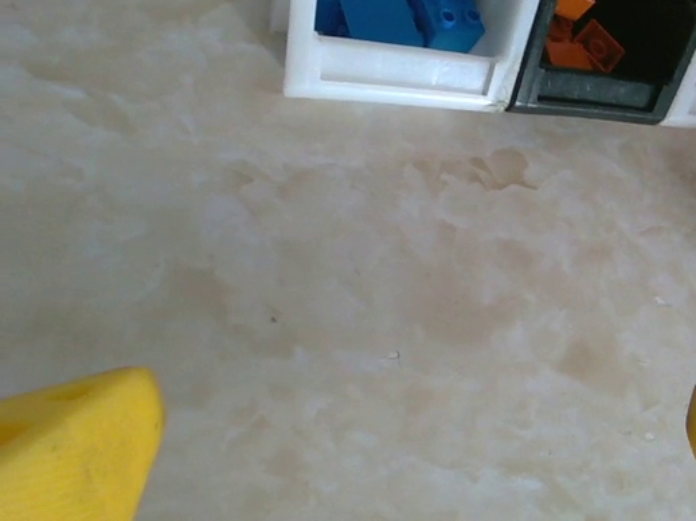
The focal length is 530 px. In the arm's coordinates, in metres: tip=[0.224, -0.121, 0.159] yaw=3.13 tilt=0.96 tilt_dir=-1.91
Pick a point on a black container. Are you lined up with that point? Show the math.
Black container: at (649, 10)
Spot straight below the gripper: (272, 425)
Offset right in the picture ≈ 0.195 m
Offset up in the picture ≈ 0.250 m
Picture right, in the arm's axes = (cos(yaw), sin(yaw)) = (cos(3.13), sin(3.13)) = (-1.000, 0.012)
Picture up, in the arm's axes = (-sin(yaw), cos(yaw)) = (-0.012, -1.000)
Move = offset right × picture right + offset up × picture up = 0.195 × (-1.000, 0.012) + 0.250 × (-0.012, -1.000) = (-0.198, -0.248) m
Goal = tip + move = (0.224, -0.121) + (-0.198, -0.248) = (0.026, -0.369) m
Distance to move = √((-0.198)² + (-0.248)²) = 0.317 m
Lined up (within 0.02 m)? 0.317 ≥ 0.02, so no
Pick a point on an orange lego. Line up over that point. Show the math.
Orange lego: at (605, 50)
Spot straight below the gripper: (272, 425)
Offset right in the picture ≈ 0.181 m
Offset up in the picture ≈ 0.234 m
Picture right, in the arm's axes = (cos(yaw), sin(yaw)) = (cos(3.13), sin(3.13)) = (-1.000, 0.012)
Picture up, in the arm's axes = (-sin(yaw), cos(yaw)) = (-0.012, -1.000)
Move = offset right × picture right + offset up × picture up = 0.181 × (-1.000, 0.012) + 0.234 × (-0.012, -1.000) = (-0.184, -0.232) m
Goal = tip + move = (0.224, -0.121) + (-0.184, -0.232) = (0.040, -0.353) m
Distance to move = √((-0.184)² + (-0.232)²) = 0.296 m
Lined up already (within 0.02 m)? 0.296 ≥ 0.02, so no
